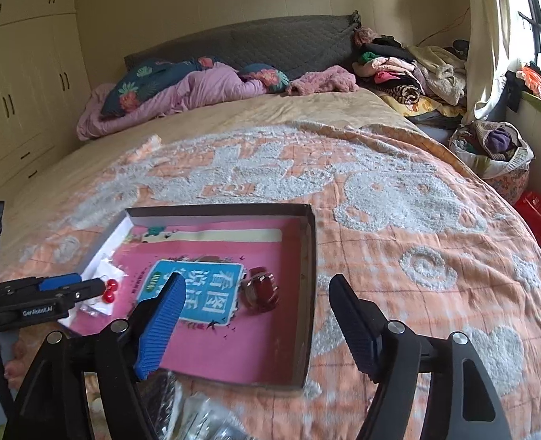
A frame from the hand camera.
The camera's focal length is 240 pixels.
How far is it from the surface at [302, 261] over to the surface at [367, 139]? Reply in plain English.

The surface at [302, 261] and the surface at [367, 139] sit about 42.6 centimeters from each other.

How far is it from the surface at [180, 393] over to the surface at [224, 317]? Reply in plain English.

The surface at [180, 393] and the surface at [224, 317] sit about 9.4 centimeters from each other.

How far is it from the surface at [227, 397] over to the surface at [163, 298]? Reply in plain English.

The surface at [227, 397] and the surface at [163, 298] sit about 14.2 centimeters from each other.

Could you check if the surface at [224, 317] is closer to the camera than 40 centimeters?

yes

